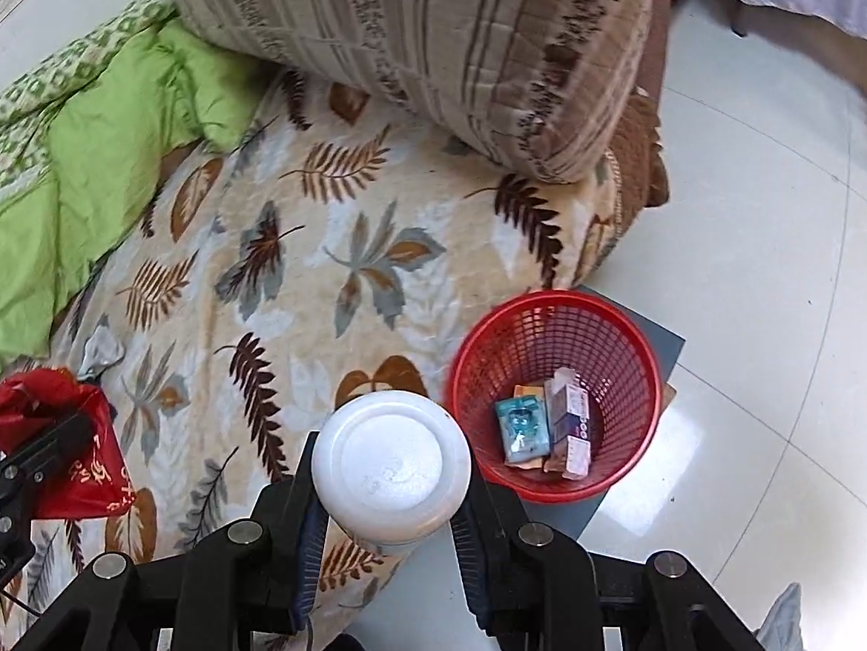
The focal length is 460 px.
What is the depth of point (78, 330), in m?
0.688
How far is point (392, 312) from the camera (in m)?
0.501
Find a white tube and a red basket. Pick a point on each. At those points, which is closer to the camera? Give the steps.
White tube: pixel (392, 471), depth ≈ 8.0 cm
Red basket: pixel (555, 325), depth ≈ 48.2 cm
Compare the depths: 8.0 < 48.2
Answer: white tube
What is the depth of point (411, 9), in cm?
39.2
